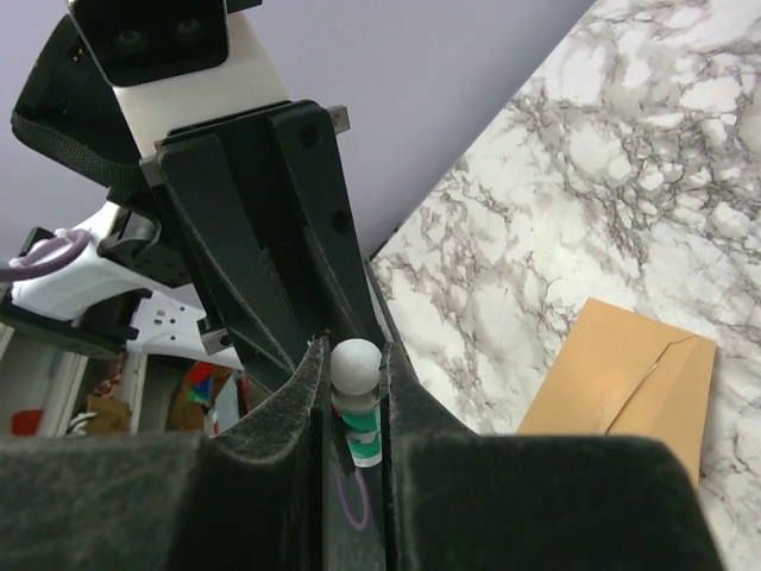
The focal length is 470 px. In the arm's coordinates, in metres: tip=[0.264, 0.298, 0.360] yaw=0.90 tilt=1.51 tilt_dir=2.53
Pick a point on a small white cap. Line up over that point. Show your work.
Small white cap: at (354, 357)
Spot straight below the gripper: (710, 497)
Gap right in the picture ≈ 0.006 m, ignoring height (the point only appears left of the landing spot because of the viewpoint)
Gap up in the picture ≈ -0.008 m, ignoring height (the point only appears above the landing spot because of the viewpoint)
Picture right, in the arm's axes = (cos(yaw), sin(yaw)) = (cos(0.90), sin(0.90)) = (0.622, 0.783)
Picture up, in the arm's axes = (-sin(yaw), cos(yaw)) = (-0.783, 0.622)
Move = gap right × picture right + gap up × picture up = 0.006 × (0.622, 0.783) + (-0.008) × (-0.783, 0.622) = (0.010, 0.000) m
Goal = tip + move = (0.264, 0.298) + (0.010, 0.000) = (0.274, 0.298) m
Distance to move = √(0.010² + 0.000²) = 0.010 m
Lined up already (within 0.02 m)? 0.010 < 0.02, so yes
